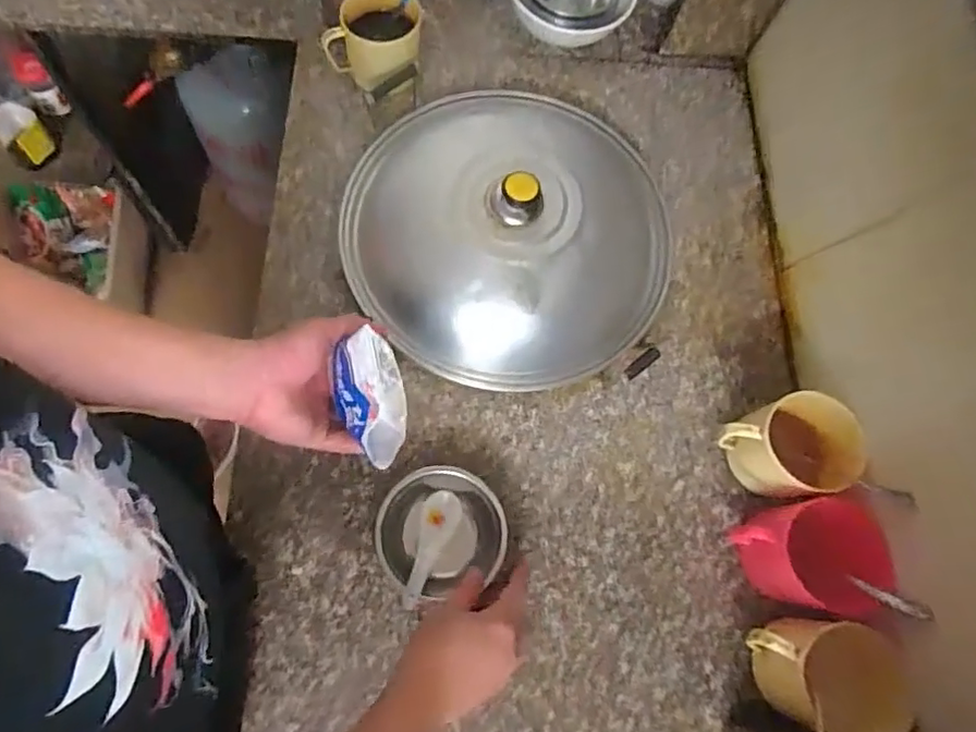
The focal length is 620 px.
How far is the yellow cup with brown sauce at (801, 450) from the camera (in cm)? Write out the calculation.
Edge pixels: (717, 444), (865, 444)
Physical size ≈ 15.1 cm
Size in pixels = 865 - 717 = 148 px
Distance = focal length * physical size / size in pixels = 620 * 15.1 / 148 = 63.3 cm
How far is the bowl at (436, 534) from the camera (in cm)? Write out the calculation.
Edge pixels: (438, 465), (438, 599)
Physical size ≈ 13.4 cm
Size in pixels = 599 - 465 = 134 px
Distance = focal length * physical size / size in pixels = 620 * 13.4 / 134 = 62.0 cm
